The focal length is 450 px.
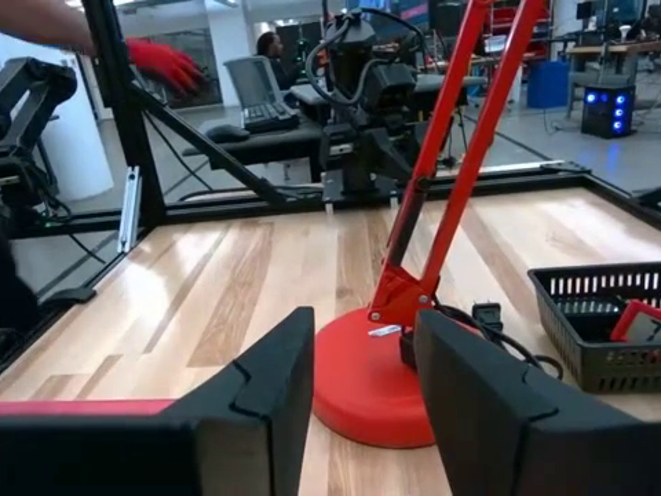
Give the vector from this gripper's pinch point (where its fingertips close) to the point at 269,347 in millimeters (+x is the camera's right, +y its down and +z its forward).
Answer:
(-20, -1, -28)

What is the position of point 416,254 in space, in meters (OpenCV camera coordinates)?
(0.108, 0.008, 0.567)

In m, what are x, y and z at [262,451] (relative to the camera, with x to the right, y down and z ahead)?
(-0.008, 0.024, 0.053)

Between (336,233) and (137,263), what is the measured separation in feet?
0.959

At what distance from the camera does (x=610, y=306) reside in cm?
37.0

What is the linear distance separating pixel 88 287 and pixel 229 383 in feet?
1.963

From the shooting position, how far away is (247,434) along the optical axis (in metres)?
0.047

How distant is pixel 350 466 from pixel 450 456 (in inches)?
8.93

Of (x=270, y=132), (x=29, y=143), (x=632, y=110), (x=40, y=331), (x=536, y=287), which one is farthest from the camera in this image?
(x=632, y=110)

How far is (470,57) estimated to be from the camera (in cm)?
26.0

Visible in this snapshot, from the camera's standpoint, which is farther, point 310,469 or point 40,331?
point 40,331

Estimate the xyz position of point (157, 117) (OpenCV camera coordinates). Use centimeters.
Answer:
(-28.4, -21.4, 72.9)

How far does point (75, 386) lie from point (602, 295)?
1.530ft

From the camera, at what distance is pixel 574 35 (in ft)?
16.610

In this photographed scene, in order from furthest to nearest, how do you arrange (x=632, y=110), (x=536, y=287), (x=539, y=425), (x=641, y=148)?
(x=632, y=110) → (x=641, y=148) → (x=536, y=287) → (x=539, y=425)

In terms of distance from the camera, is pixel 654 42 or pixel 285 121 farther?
pixel 654 42

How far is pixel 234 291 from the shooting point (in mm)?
524

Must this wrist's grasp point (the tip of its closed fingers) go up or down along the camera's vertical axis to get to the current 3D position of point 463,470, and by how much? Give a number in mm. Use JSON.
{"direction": "down", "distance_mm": 20}

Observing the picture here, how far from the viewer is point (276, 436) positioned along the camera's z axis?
0.061m

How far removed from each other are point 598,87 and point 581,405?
5977 mm

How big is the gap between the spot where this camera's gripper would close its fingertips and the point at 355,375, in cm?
22.8

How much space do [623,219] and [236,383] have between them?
0.668 meters

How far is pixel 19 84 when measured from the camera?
0.734 metres

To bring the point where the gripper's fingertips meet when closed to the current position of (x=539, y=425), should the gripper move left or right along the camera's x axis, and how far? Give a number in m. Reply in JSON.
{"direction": "right", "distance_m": 0.018}

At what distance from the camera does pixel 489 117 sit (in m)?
0.274

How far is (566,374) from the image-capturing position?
34.1cm

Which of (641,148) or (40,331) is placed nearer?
(40,331)
